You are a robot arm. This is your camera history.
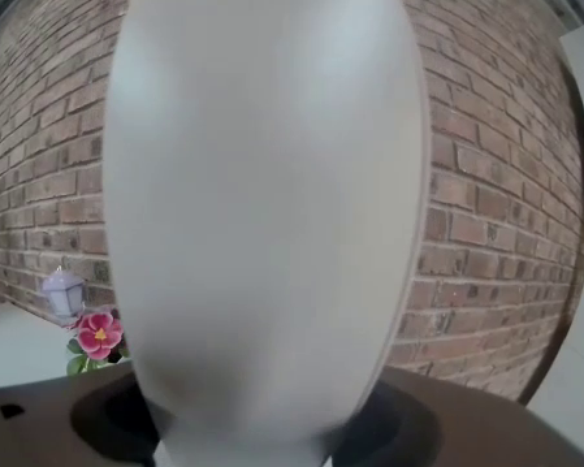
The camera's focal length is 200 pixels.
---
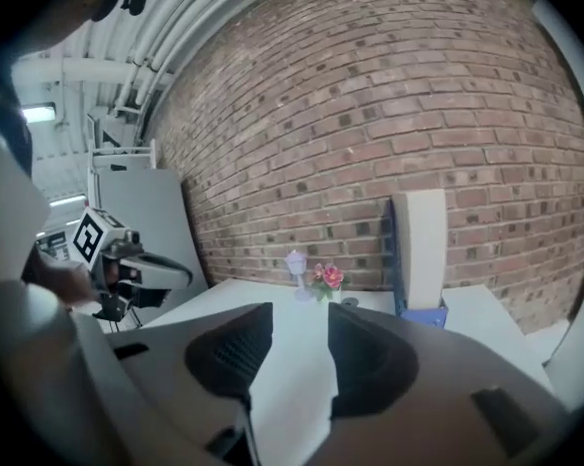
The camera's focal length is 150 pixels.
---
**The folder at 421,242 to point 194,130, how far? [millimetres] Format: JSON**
{"answer_mm": 1200}

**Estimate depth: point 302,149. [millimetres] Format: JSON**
{"answer_mm": 484}

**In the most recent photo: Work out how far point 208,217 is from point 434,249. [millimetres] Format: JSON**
{"answer_mm": 1004}

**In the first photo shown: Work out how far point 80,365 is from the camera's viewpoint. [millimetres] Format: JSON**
{"answer_mm": 124}

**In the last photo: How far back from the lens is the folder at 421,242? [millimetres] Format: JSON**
{"answer_mm": 185}

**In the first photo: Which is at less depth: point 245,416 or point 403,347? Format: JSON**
{"answer": "point 245,416"}

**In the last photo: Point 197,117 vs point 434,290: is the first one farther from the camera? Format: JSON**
{"answer": true}

